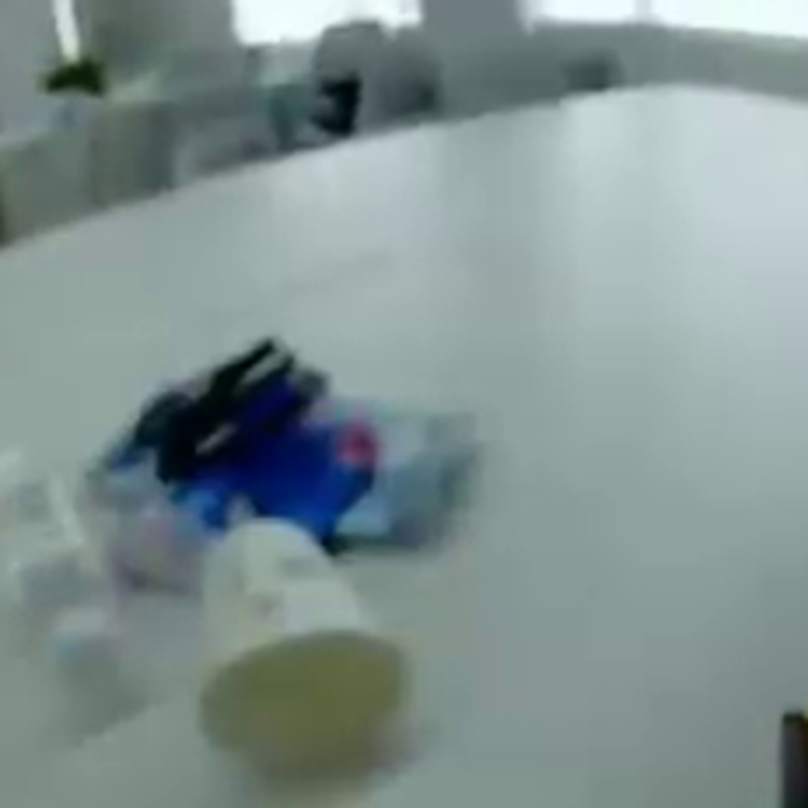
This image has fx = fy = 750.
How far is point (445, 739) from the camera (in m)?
0.259
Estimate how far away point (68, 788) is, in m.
0.253
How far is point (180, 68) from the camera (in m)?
2.442
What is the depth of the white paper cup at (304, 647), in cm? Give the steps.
Actual size ≈ 6.4 cm
Edge pixels: (209, 645), (398, 650)
Size in the image = √((398 - 209)² + (650 - 645)²) = 189 px
Distance = focal length × actual size / size in the image = 750 × 6.4 / 189 = 25.4 cm
